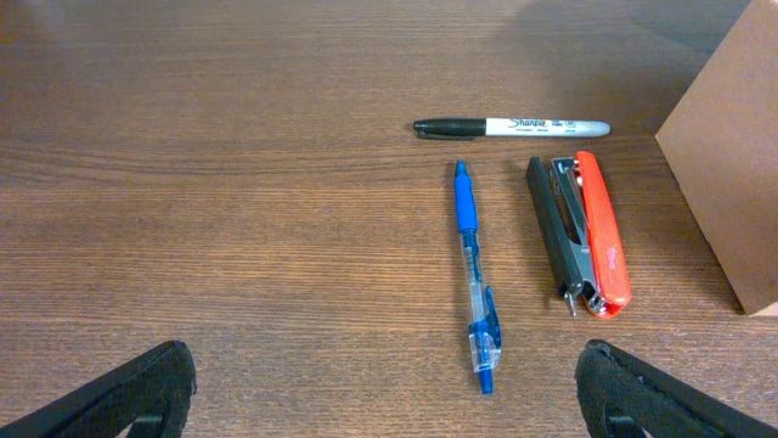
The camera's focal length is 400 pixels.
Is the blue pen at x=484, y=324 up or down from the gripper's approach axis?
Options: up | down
down
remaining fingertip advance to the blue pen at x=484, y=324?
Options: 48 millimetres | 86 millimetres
86 millimetres
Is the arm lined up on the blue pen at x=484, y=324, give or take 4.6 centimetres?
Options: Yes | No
No
